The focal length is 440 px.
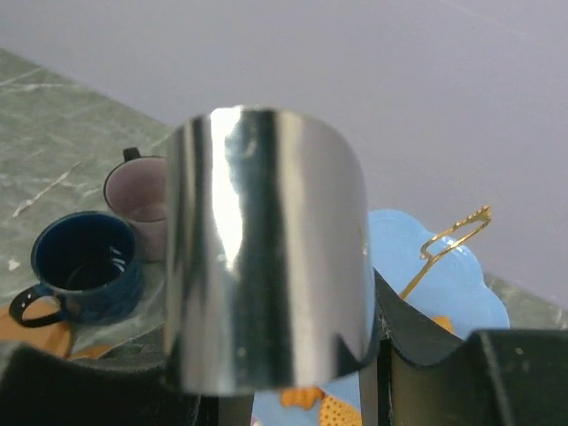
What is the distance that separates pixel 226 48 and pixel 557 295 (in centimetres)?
53.6

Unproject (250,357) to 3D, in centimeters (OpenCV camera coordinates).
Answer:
(-0.5, 2.4, 7.2)

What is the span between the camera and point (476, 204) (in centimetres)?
51.3

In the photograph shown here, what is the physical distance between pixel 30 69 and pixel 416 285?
656 mm

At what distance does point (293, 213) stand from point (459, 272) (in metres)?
0.263

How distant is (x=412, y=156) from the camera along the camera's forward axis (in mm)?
510

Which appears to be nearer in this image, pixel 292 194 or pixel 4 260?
pixel 292 194

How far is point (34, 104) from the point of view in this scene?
2.092 feet

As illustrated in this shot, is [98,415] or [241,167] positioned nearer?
[98,415]

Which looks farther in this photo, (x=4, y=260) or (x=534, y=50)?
(x=4, y=260)

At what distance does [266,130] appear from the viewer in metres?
0.086

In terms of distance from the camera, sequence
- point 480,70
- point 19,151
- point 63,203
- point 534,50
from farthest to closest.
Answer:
point 19,151 → point 63,203 → point 480,70 → point 534,50

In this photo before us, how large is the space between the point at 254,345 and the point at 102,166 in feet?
1.869

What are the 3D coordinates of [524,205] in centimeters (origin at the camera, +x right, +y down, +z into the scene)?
(28.4, -0.9, 48.4)

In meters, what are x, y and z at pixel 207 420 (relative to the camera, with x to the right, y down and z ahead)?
(-0.014, 0.039, 0.082)

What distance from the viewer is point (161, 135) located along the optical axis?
638 mm

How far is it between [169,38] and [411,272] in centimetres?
43.1

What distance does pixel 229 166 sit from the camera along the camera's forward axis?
3.25 inches

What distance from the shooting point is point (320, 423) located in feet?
1.069

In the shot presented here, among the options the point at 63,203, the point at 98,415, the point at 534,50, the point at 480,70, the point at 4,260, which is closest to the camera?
the point at 98,415

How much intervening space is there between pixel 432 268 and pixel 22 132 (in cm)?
55.8

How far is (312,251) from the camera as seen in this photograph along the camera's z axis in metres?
0.081

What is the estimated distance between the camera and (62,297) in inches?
15.84
